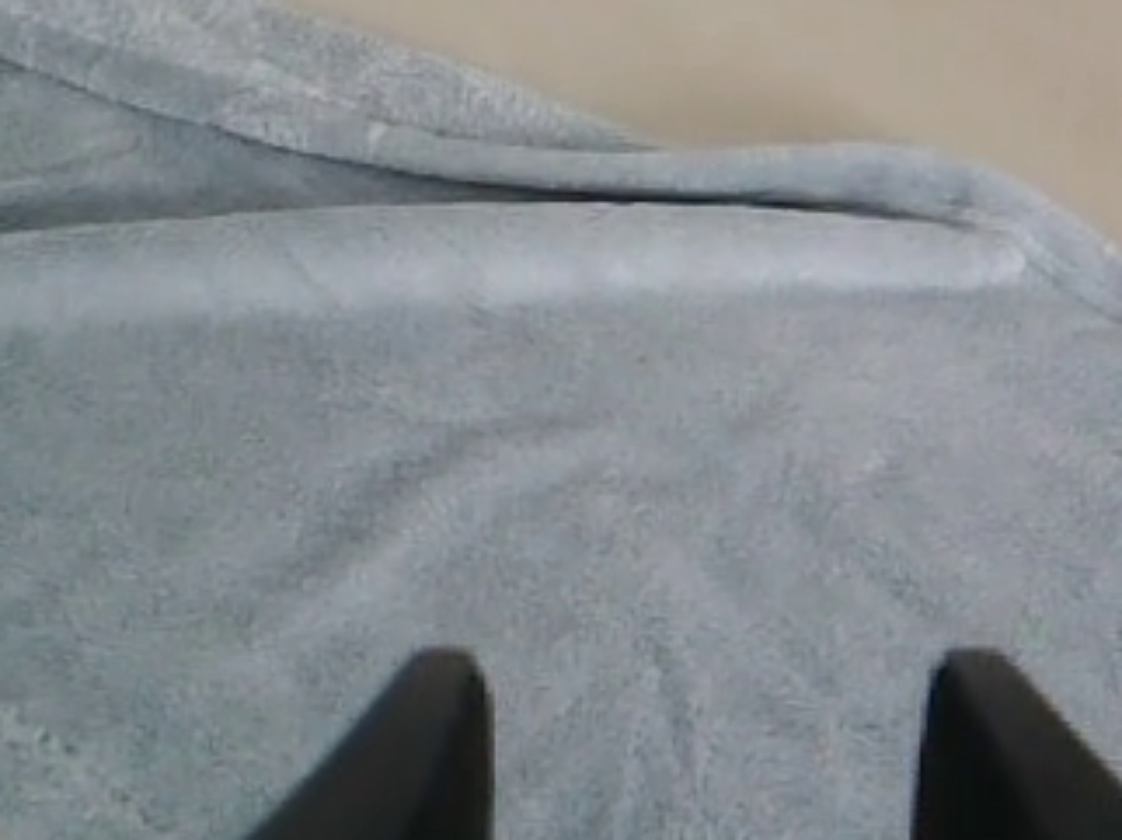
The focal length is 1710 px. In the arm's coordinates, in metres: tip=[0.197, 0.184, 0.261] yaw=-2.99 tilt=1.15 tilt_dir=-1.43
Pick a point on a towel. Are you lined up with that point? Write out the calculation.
Towel: at (130, 350)
Where the gripper would land if lowered straight down: below the picture
Offset right in the picture ≈ -0.157 m
Offset up in the picture ≈ 0.284 m
Picture right, in the arm's axes = (cos(yaw), sin(yaw)) = (cos(-2.99), sin(-2.99)) = (-0.989, -0.151)
Picture up, in the arm's axes = (-sin(yaw), cos(yaw)) = (0.151, -0.989)
Move = offset right · picture right + offset up · picture up = -0.157 · (-0.989, -0.151) + 0.284 · (0.151, -0.989) = (0.198, -0.257) m
New position = tip + move = (0.197, 0.184) + (0.198, -0.257) = (0.395, -0.073) m
Distance to move = √(0.198² + (-0.257)²) = 0.324 m
Lined up (within 0.02 m)? 0.324 ≥ 0.02, so no
